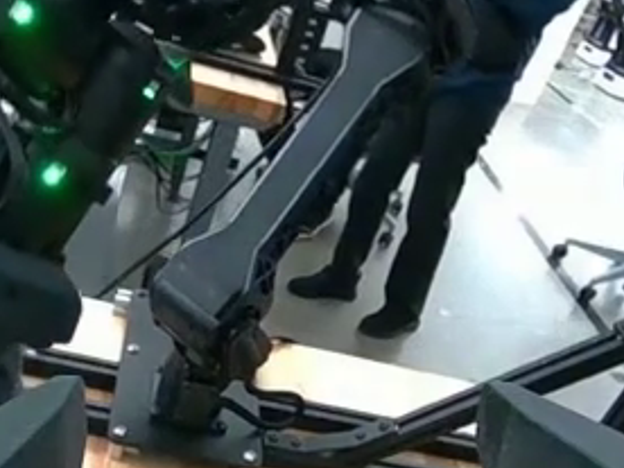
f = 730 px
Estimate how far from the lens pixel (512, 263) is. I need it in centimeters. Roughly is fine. Looks like 353 cm.
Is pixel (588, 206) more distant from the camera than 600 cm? no
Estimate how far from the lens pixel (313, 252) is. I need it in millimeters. Around 2907 mm.
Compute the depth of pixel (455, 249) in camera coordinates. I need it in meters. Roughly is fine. I'd say 3.45 m.
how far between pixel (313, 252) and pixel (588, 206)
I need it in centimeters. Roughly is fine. I get 201 cm.
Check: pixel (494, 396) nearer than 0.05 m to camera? no
